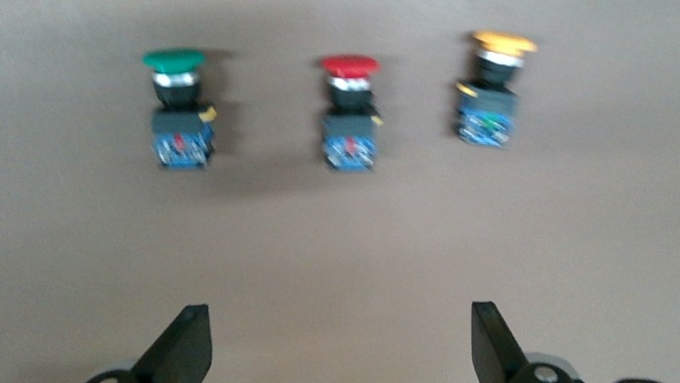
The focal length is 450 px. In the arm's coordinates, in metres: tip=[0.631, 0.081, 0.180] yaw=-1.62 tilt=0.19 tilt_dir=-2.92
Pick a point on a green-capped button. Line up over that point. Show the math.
Green-capped button: pixel (169, 61)
Spot straight below the gripper: (340, 167)
Offset right in the image ≈ -0.107 m
Offset up in the image ≈ 0.076 m
Image right, in the arm's axes = (cos(yaw), sin(yaw)) = (cos(-1.62), sin(-1.62)) = (-0.049, -0.999)
Image up, in the arm's axes = (-sin(yaw), cos(yaw)) = (0.999, -0.049)
Move = offset right × image right + offset up × image up = -0.107 × (-0.049, -0.999) + 0.076 × (0.999, -0.049) = (0.081, 0.103) m
New position = tip + move = (0.631, 0.081) + (0.081, 0.103) = (0.712, 0.184) m
Length of the move = √(0.081² + 0.103²) = 0.131 m
Already lined up (within 0.02 m)? 0.131 ≥ 0.02, so no
